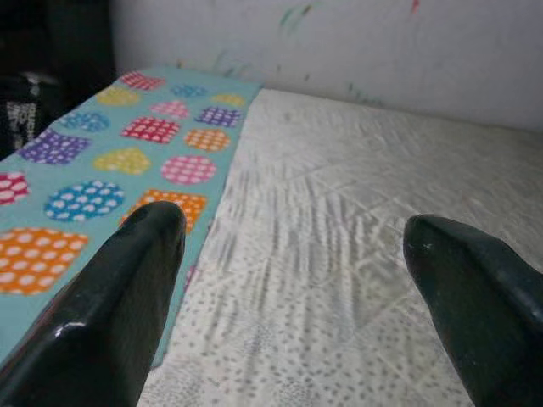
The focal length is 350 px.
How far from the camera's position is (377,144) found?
1145 mm

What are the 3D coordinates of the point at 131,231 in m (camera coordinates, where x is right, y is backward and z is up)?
(-0.033, -0.079, -0.006)

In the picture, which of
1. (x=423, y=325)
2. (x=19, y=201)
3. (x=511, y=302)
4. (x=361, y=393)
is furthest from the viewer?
(x=19, y=201)

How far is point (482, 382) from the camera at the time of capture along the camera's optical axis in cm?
6.9

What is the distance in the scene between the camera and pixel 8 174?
733 millimetres

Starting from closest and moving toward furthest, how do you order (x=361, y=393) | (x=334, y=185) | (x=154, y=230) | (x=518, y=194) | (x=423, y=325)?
(x=154, y=230), (x=361, y=393), (x=423, y=325), (x=334, y=185), (x=518, y=194)

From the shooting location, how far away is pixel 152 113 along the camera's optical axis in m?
1.073

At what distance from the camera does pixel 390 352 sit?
1.656 ft

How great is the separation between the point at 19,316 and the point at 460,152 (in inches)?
50.99

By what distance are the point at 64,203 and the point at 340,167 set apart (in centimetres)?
67.4

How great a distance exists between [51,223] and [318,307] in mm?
506

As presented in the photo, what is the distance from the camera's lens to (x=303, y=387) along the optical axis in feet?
1.453

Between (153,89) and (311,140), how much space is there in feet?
1.963

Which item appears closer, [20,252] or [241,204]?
[20,252]

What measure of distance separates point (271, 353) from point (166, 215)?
43.6cm

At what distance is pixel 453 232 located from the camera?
0.081m

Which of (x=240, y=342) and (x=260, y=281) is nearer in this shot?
(x=240, y=342)

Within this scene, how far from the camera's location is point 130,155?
86.3 cm

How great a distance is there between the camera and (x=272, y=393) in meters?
0.433

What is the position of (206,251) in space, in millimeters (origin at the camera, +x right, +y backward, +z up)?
(-124, -622, -87)

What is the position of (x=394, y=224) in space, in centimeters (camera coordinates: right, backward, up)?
(27.1, -78.0, -4.8)

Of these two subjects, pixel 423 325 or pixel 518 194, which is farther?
pixel 518 194

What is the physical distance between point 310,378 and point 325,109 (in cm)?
109.2
